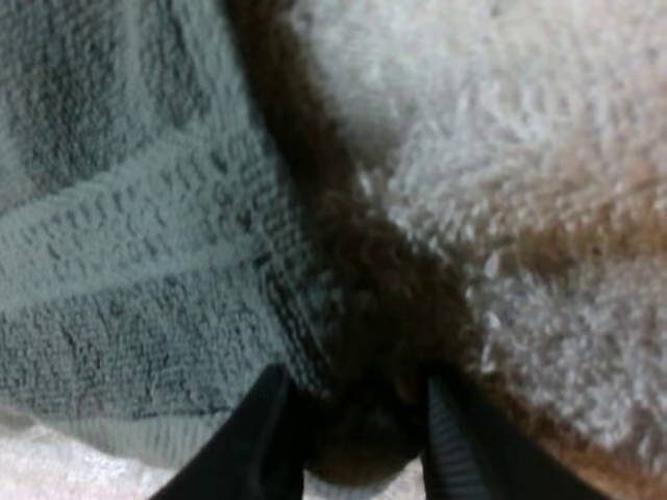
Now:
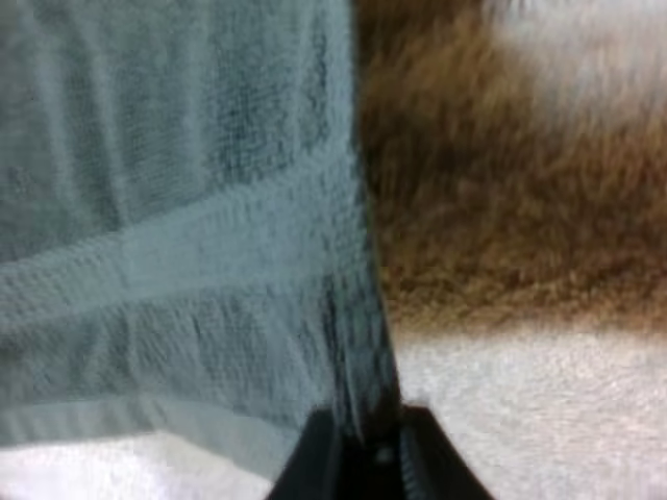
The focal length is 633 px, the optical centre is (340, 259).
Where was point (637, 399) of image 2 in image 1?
out of view
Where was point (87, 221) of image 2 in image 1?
out of view
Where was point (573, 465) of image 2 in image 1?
out of view
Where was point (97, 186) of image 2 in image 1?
out of view
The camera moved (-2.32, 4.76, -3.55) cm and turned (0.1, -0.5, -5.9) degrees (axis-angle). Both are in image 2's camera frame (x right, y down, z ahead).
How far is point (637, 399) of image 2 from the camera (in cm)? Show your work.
Same point in image 1: out of view, so can't triangulate
Depth ≈ 15.9 cm
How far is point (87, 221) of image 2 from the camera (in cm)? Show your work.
Same point in image 1: out of view, so can't triangulate
Depth ≈ 20.0 cm
